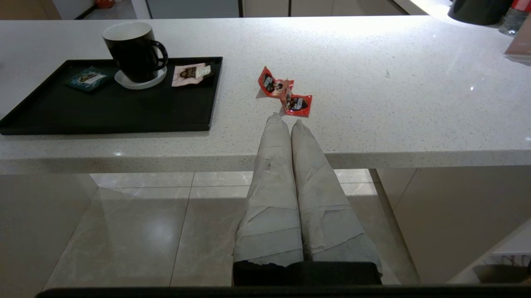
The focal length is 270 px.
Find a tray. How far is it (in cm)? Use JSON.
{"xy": [124, 109], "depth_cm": 48.1}
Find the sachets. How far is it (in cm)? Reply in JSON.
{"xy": [275, 82], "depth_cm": 52.8}
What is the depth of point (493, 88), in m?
0.517
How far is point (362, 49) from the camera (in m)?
0.643
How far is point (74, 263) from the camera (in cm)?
122.2
